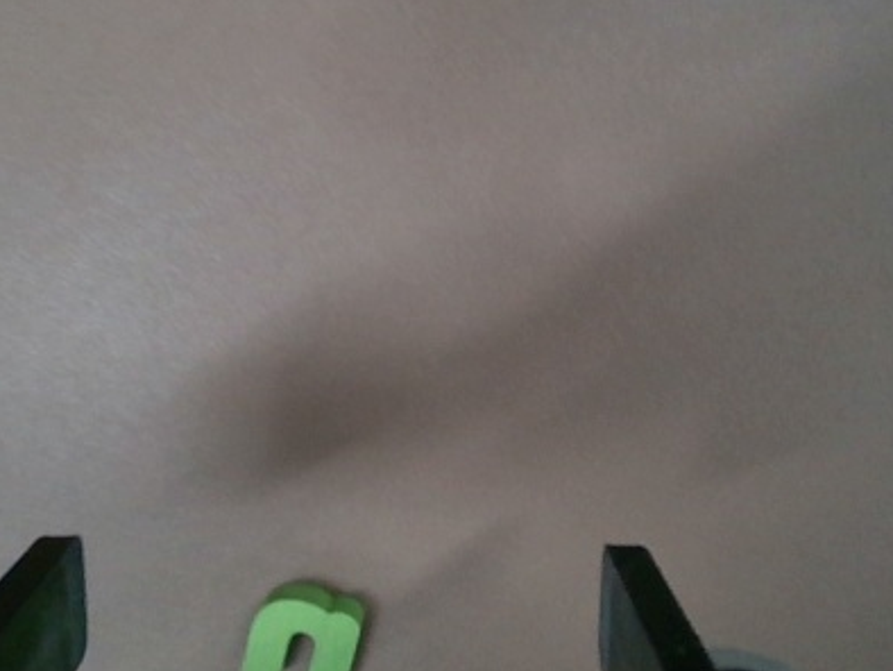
In the pointing direction, the distance still to close between the jaws and the small green foam letter is 26 mm.
Aligning the claw with the small green foam letter in the end effector's frame takes 6 mm to the left and 20 mm down.
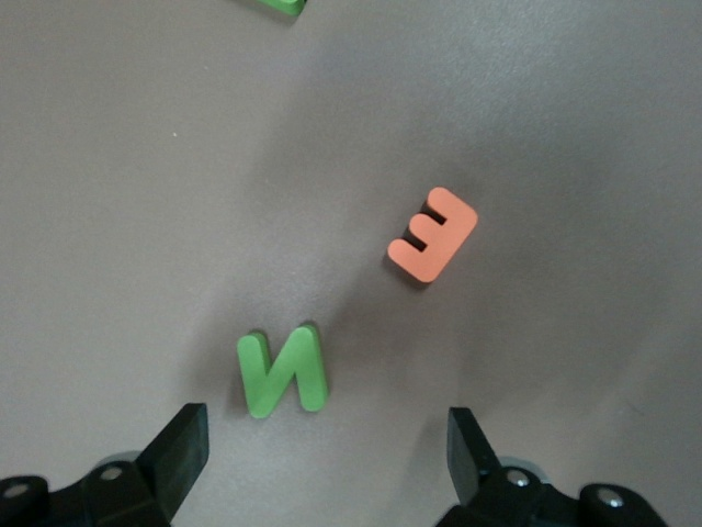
Aligning the claw with the small green foam letter at pixel (267, 383) in the end effector's frame takes 23 mm to the left and 19 mm up.
